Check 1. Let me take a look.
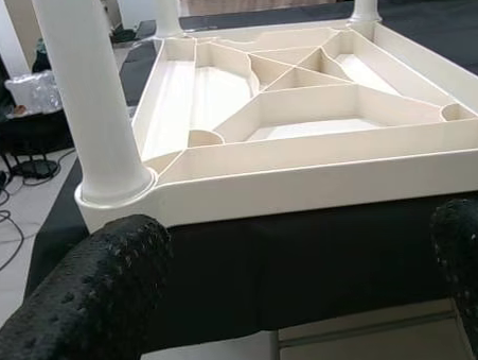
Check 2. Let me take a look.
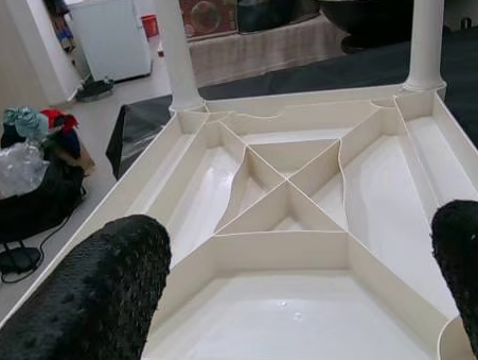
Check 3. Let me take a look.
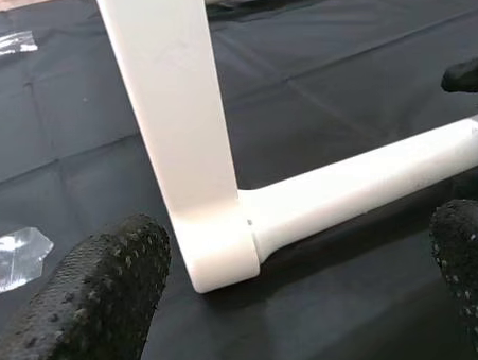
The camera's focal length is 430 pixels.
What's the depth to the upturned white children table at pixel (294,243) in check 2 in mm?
Approximately 306 millimeters.

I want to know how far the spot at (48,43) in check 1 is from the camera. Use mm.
Approximately 222 millimeters.

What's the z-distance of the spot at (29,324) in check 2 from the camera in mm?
Approximately 63 millimeters.

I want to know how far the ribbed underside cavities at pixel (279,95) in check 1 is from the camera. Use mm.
Approximately 422 millimeters.

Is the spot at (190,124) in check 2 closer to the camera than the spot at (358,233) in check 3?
No.

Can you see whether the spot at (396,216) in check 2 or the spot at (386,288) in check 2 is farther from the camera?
The spot at (396,216) in check 2.

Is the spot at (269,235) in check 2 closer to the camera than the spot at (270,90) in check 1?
Yes.

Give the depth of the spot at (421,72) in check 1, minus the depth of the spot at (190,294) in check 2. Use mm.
226 millimeters.

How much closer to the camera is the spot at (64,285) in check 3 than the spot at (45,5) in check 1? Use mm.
143 millimeters.

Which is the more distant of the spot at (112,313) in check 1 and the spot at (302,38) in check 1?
The spot at (302,38) in check 1.

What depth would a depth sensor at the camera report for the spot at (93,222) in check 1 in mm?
Approximately 259 millimeters.

